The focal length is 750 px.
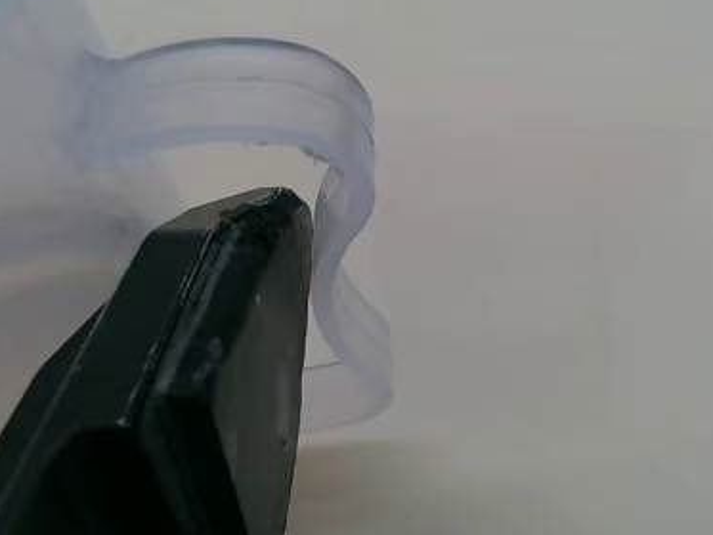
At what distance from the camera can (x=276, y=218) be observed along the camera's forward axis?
3.28 inches

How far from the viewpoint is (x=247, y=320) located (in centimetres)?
6.8

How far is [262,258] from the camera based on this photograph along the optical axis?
0.075 metres

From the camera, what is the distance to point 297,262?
89mm

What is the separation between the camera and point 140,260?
0.072 meters

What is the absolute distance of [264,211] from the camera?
8.3 centimetres

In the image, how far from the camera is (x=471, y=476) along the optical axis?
0.139 m

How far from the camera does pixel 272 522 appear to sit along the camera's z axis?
0.243 feet

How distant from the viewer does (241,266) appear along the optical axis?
0.071 metres
